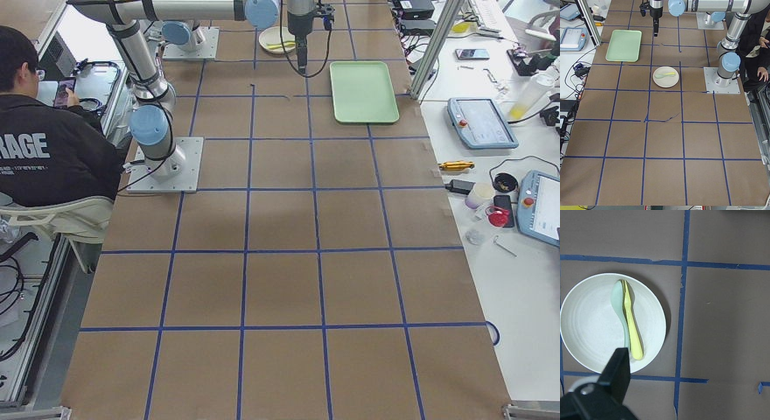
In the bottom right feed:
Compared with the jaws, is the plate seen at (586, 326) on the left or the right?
left
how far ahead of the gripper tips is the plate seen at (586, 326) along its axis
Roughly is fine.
0.30 metres
